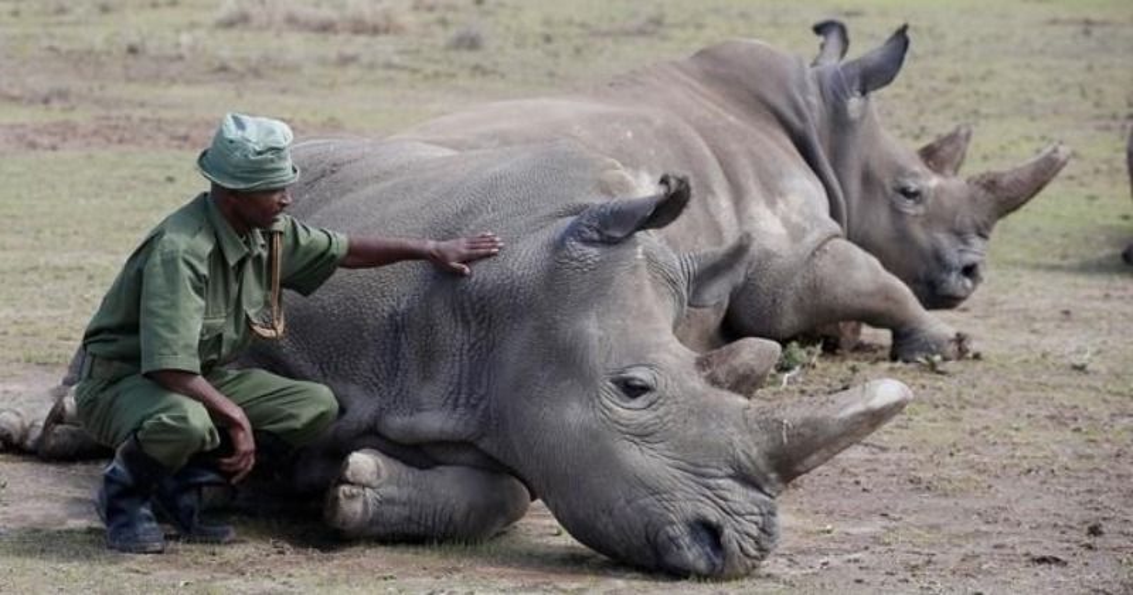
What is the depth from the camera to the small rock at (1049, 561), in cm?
1428.9
